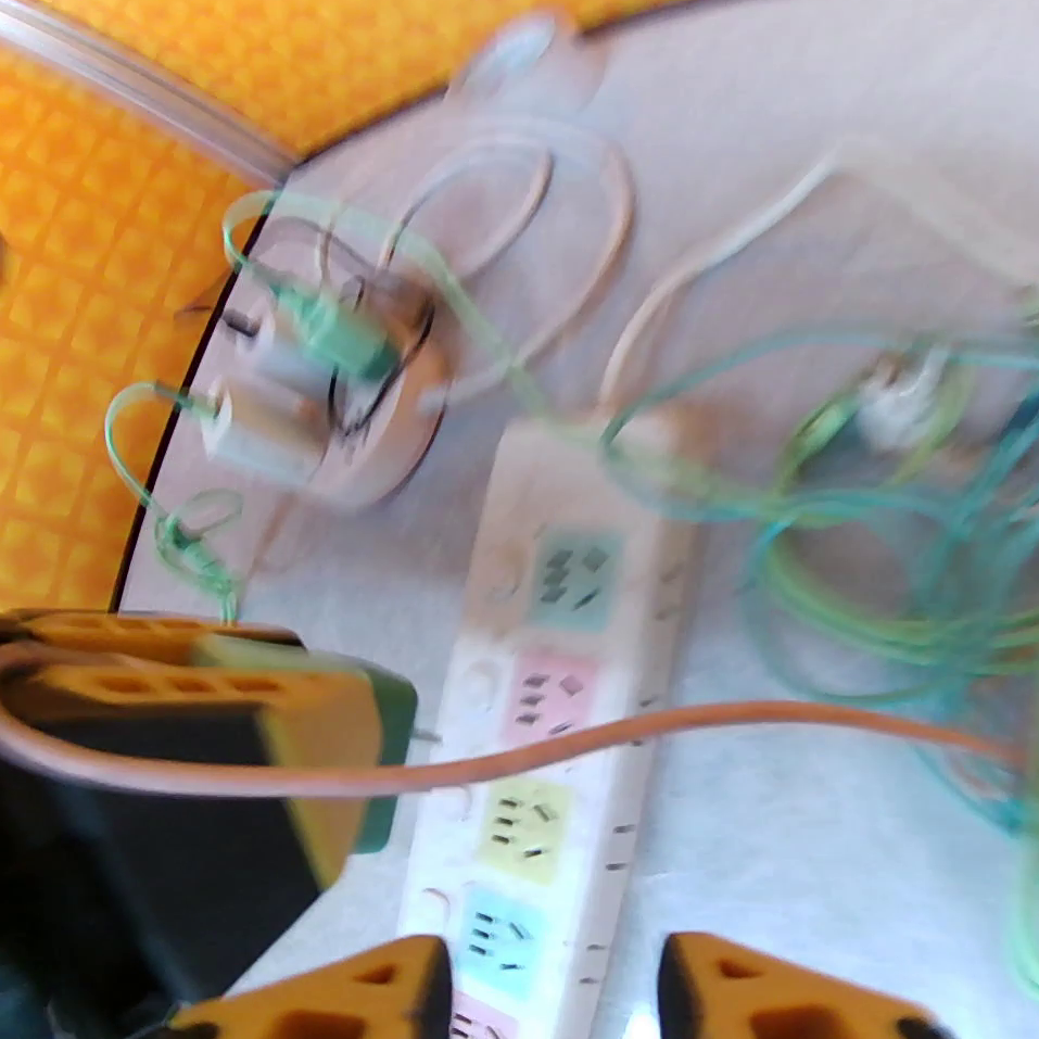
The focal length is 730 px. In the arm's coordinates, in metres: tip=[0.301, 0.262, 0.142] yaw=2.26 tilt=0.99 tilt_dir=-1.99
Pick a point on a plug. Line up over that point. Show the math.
Plug: at (390, 723)
Going straight down, the gripper lands at: (799, 872)
Gap right in the picture ≈ -0.053 m
Gap up in the picture ≈ 0.038 m
Picture right, in the arm's axes = (cos(yaw), sin(yaw)) = (cos(2.26), sin(2.26)) = (-0.636, 0.772)
Picture up, in the arm's axes = (-sin(yaw), cos(yaw)) = (-0.772, -0.636)
Move = gap right * picture right + gap up * picture up = -0.053 * (-0.636, 0.772) + 0.038 * (-0.772, -0.636) = (0.004, -0.065) m
New position = tip + move = (0.301, 0.262) + (0.004, -0.065) = (0.305, 0.197) m
Distance to move = sqrt(0.004^2 + (-0.065)^2) = 0.065 m
Lined up before moving (within 0.02 m)? 0.065 >= 0.02, so no
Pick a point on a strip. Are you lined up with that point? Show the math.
Strip: at (583, 634)
Going straight down, the gripper lands at: (799, 872)
Gap right in the picture ≈ -0.063 m
Gap up in the picture ≈ 0.083 m
Picture right, in the arm's axes = (cos(yaw), sin(yaw)) = (cos(2.26), sin(2.26)) = (-0.636, 0.772)
Picture up, in the arm's axes = (-sin(yaw), cos(yaw)) = (-0.772, -0.636)
Move = gap right * picture right + gap up * picture up = -0.063 * (-0.636, 0.772) + 0.083 * (-0.772, -0.636) = (-0.024, -0.101) m
New position = tip + move = (0.301, 0.262) + (-0.024, -0.101) = (0.277, 0.161) m
Distance to move = sqrt((-0.024)^2 + (-0.101)^2) = 0.104 m
Lined up (within 0.02 m)? 0.104 >= 0.02, so no
